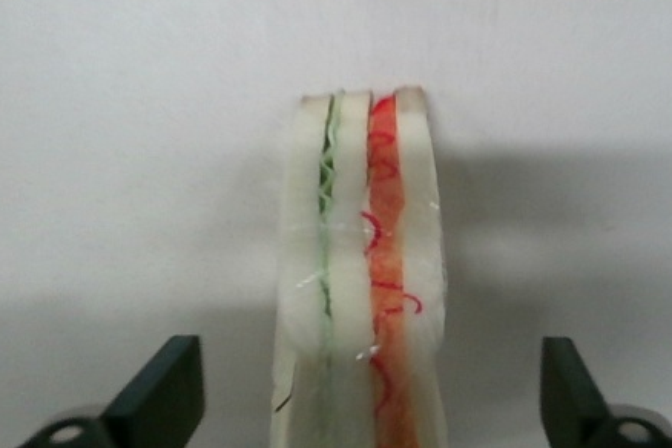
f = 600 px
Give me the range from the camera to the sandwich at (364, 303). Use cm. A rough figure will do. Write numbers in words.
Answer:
Sixteen centimetres.
